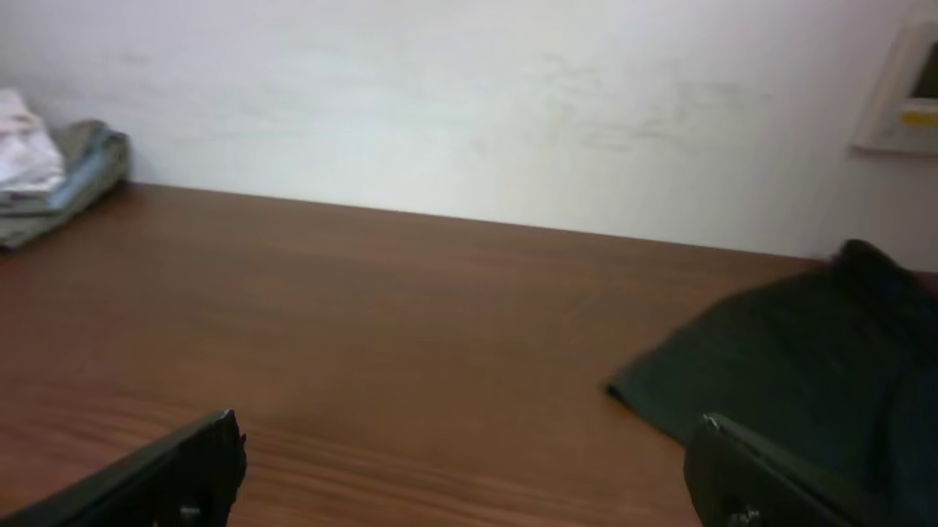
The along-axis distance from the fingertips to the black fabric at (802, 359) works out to 257 mm.
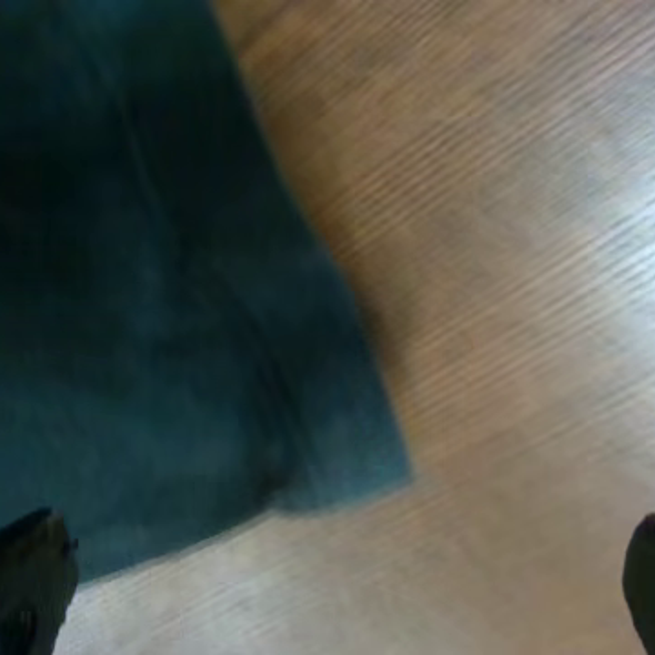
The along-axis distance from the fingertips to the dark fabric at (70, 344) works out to 49 mm.
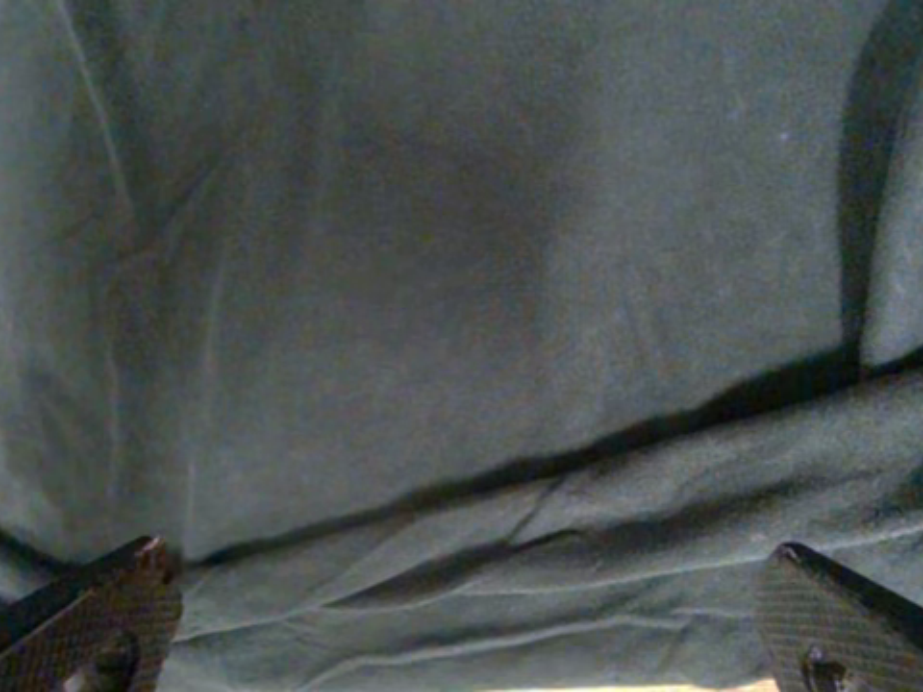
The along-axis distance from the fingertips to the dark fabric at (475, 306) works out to 144 mm.
